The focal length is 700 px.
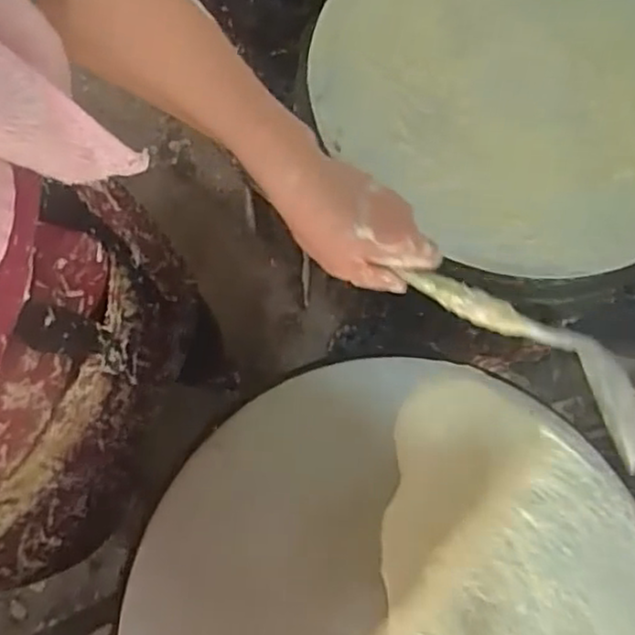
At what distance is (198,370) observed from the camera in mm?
1294

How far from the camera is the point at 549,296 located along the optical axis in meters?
0.610

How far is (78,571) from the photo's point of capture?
4.177ft

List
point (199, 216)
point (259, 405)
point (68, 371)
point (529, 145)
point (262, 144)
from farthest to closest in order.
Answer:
point (199, 216)
point (529, 145)
point (259, 405)
point (68, 371)
point (262, 144)

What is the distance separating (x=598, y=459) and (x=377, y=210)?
0.913ft

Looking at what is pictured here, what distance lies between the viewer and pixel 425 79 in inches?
24.90

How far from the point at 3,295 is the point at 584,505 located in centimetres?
44.4

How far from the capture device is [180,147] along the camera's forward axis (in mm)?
1479

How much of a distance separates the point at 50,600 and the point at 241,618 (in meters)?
0.883

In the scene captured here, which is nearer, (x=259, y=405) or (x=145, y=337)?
(x=259, y=405)

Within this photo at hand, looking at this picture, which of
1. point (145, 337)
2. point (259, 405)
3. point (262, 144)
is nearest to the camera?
point (262, 144)

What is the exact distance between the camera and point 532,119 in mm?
620

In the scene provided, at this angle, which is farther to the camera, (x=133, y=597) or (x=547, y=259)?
(x=547, y=259)

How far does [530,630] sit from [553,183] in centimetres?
34.9

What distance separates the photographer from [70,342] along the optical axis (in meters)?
0.430

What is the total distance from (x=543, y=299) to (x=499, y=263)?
0.058 metres

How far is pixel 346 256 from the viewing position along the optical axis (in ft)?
1.501

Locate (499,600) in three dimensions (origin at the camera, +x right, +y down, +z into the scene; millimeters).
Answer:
(129, 197, 527)

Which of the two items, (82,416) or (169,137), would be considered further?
(169,137)

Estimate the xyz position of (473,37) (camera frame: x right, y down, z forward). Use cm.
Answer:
(14.9, -26.7, 64.0)

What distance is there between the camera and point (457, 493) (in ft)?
1.712

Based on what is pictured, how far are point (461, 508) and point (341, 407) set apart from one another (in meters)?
0.111

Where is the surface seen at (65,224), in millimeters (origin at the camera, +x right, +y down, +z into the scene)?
(-170, -64, 468)
